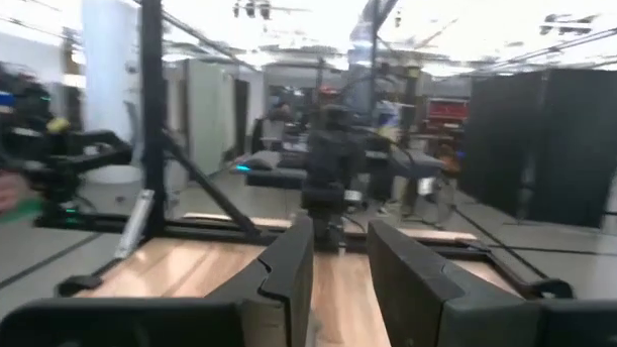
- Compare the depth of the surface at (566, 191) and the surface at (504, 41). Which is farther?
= surface at (504, 41)
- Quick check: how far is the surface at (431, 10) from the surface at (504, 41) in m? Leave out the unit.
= 1.14
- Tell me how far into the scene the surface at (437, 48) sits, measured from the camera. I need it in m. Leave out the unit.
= 4.83
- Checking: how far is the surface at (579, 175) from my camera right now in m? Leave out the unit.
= 3.67
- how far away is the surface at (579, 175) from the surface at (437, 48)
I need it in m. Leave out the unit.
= 2.49
